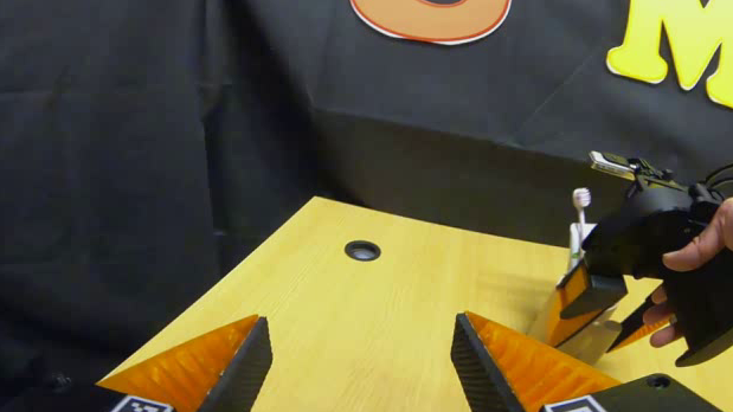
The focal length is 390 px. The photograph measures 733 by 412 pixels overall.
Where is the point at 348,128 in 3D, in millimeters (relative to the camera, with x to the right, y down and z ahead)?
(-31, -151, 635)

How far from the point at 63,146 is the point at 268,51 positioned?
0.406m

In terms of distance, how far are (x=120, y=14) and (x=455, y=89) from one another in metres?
0.586

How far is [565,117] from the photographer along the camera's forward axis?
0.541 metres

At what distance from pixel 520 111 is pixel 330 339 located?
0.477 m

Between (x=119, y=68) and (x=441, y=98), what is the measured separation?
545 mm

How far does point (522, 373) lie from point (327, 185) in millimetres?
629

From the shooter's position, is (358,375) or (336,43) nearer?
(358,375)

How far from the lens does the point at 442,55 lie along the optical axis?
0.557m

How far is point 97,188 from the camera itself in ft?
1.701

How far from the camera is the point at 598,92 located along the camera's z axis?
51.5 centimetres

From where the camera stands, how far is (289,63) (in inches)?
23.58

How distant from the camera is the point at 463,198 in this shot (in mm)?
630

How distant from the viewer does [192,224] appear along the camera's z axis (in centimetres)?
68.7

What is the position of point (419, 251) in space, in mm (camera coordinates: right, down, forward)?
(75, 75, 530)

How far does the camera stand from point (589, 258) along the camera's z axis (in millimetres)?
246

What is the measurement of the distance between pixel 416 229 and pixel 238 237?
41.0cm

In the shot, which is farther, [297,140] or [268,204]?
[268,204]

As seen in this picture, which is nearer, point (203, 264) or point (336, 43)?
point (336, 43)

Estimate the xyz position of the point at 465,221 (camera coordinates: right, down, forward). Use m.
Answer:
(0.176, 0.035, 0.650)

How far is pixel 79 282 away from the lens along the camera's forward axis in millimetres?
523

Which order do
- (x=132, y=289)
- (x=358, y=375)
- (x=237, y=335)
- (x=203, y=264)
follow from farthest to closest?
(x=203, y=264), (x=132, y=289), (x=358, y=375), (x=237, y=335)

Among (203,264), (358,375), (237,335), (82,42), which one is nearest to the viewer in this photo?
(237,335)
